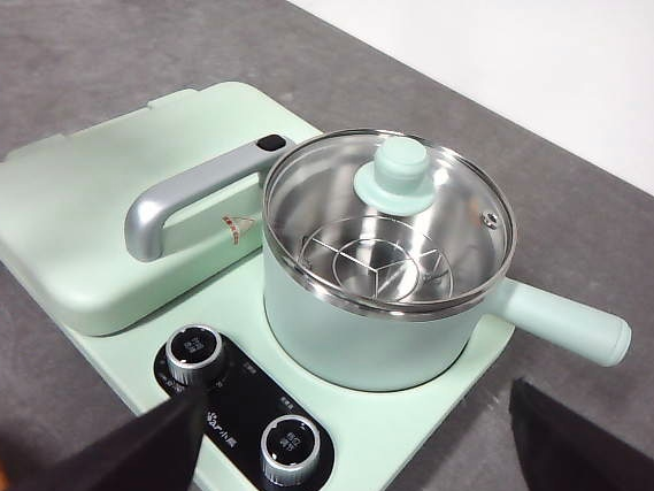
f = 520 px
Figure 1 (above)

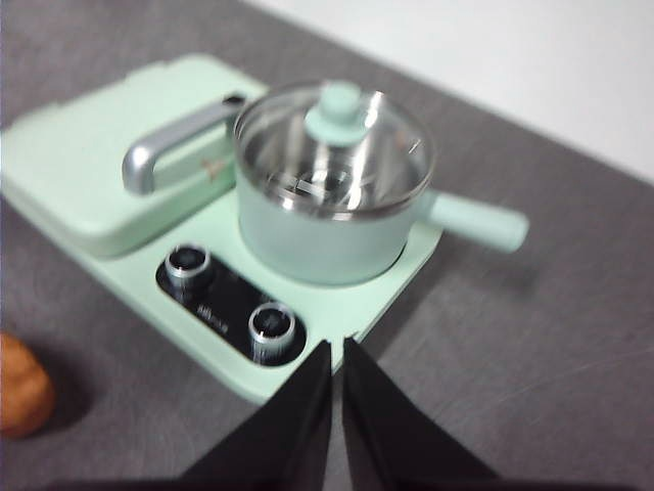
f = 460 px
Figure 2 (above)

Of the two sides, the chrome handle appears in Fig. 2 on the left.
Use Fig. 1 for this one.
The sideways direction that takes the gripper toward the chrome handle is left.
